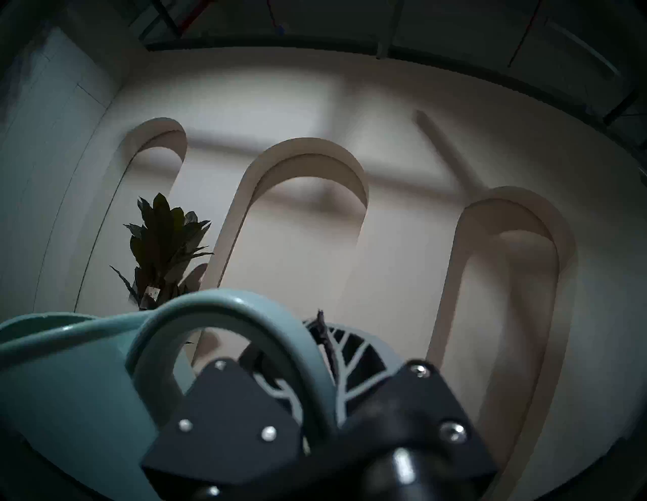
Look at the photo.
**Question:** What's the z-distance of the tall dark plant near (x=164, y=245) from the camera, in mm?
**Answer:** Approx. 1225 millimetres

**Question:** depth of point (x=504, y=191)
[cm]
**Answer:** Approx. 133.7 centimetres

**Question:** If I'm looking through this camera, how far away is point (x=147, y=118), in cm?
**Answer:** Approx. 179.5 centimetres

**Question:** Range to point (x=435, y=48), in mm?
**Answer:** Approx. 1557 millimetres

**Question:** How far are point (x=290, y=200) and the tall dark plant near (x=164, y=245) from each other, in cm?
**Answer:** Approx. 81.4 centimetres

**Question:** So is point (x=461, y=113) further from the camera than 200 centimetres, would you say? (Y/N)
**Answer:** N

